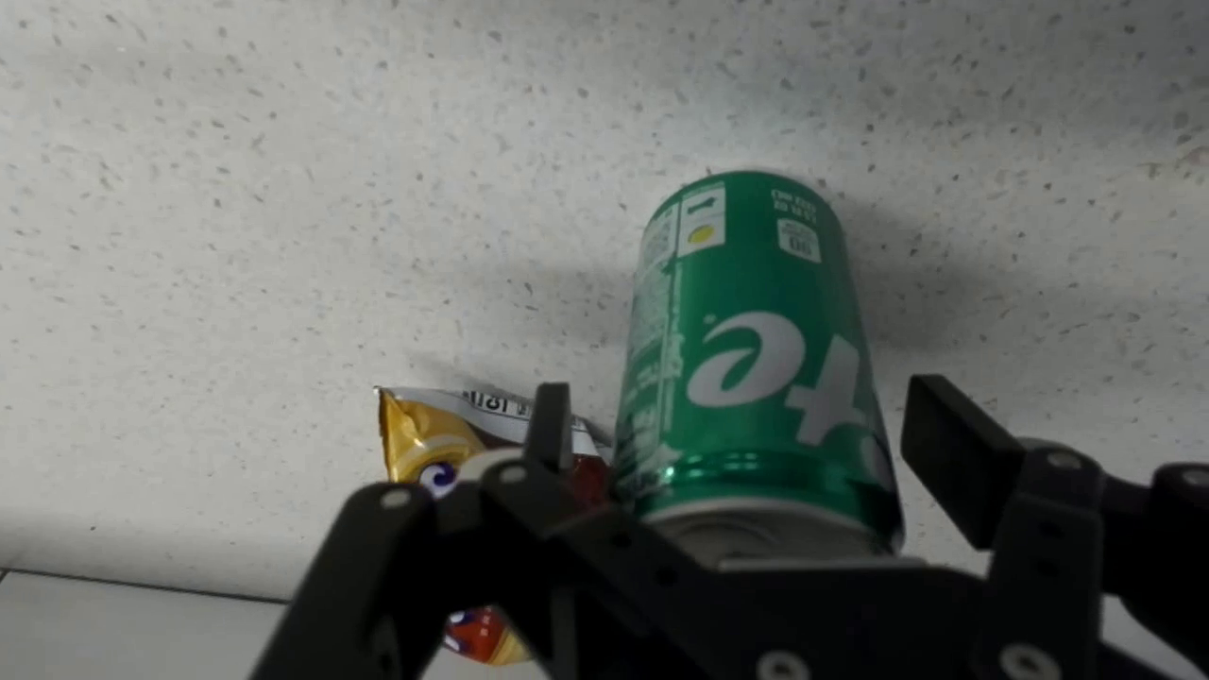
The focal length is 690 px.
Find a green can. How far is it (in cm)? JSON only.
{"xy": [753, 470], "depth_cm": 12.3}
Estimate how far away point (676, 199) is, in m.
0.185
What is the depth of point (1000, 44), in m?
0.155
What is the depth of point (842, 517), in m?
0.121
